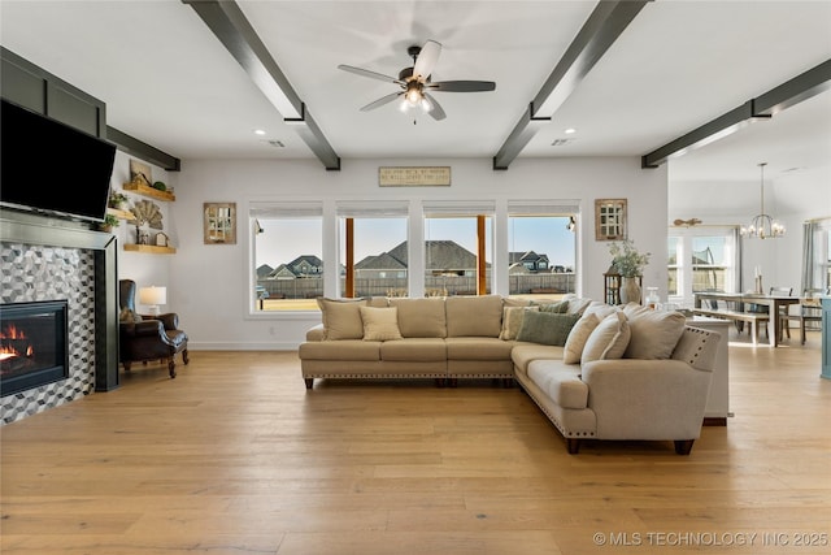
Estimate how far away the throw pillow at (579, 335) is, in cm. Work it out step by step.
Opposite edges: (592, 312), (566, 364)
Physical span ≈ 43.2 cm
Span in pixels = sqrt((592 - 566)^2 + (364 - 312)^2) = 58 px
Focal length ≈ 420 px
Depth = focal length * physical span / span in pixels = 420 * 43.2 / 58 = 312.8 cm
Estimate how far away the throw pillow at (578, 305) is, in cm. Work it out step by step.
Opposite edges: (567, 300), (592, 300)
Physical span ≈ 24.6 cm
Span in pixels = 592 - 567 = 25 px
Depth = focal length * physical span / span in pixels = 420 * 24.6 / 25 = 413.3 cm
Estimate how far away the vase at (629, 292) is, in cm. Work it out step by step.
Opposite edges: (631, 277), (631, 303)
Physical span ≈ 23.1 cm
Span in pixels = 303 - 277 = 26 px
Depth = focal length * physical span / span in pixels = 420 * 23.1 / 26 = 373.2 cm
